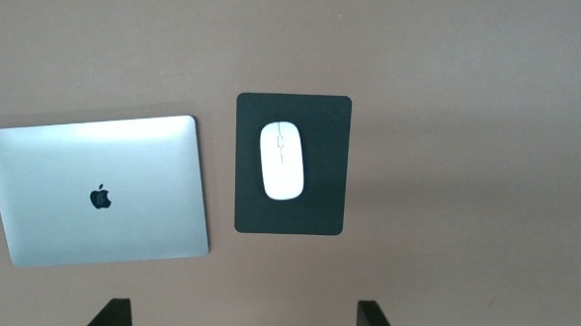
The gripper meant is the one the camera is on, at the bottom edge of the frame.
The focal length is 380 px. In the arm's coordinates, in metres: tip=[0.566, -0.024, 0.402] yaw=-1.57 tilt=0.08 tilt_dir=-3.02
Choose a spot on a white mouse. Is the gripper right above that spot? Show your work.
White mouse: at (281, 145)
Spot straight below the gripper: (258, 171)
Offset right in the image ≈ 0.033 m
Offset up in the image ≈ 0.040 m
Image right, in the arm's axes = (cos(yaw), sin(yaw)) = (cos(-1.57), sin(-1.57)) = (0.001, -1.000)
Image up, in the arm's axes = (-sin(yaw), cos(yaw)) = (1.000, 0.001)
Move = offset right * image right + offset up * image up = 0.033 * (0.001, -1.000) + 0.040 * (1.000, 0.001) = (0.040, -0.033) m
Goal = tip + move = (0.566, -0.024) + (0.040, -0.033) = (0.606, -0.057) m
Distance to move = sqrt(0.040^2 + (-0.033)^2) = 0.052 m
Lined up (within 0.02 m)? 0.052 >= 0.02, so no
